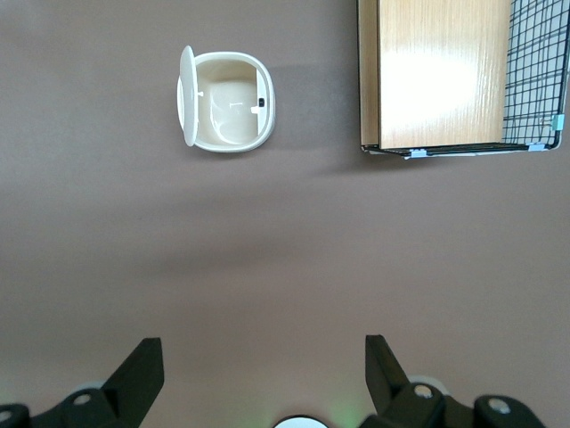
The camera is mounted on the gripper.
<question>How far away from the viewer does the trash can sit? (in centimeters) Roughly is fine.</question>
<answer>Approximately 59 centimetres</answer>
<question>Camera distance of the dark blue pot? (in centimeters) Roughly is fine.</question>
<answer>I don't see the dark blue pot anywhere in the frame.</answer>
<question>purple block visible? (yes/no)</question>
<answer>No</answer>
